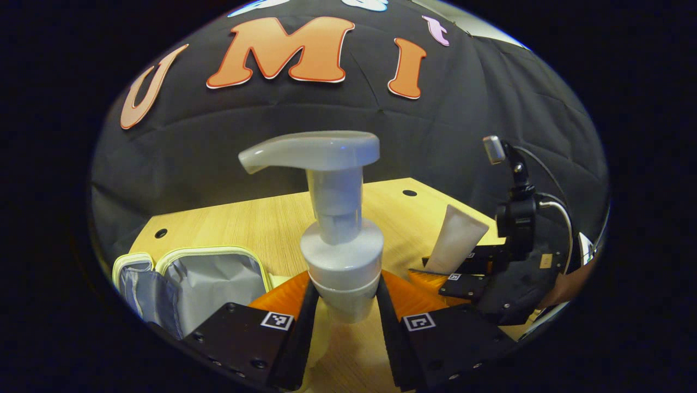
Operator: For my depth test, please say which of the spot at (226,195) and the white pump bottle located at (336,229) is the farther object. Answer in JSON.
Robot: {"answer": "spot at (226,195)"}
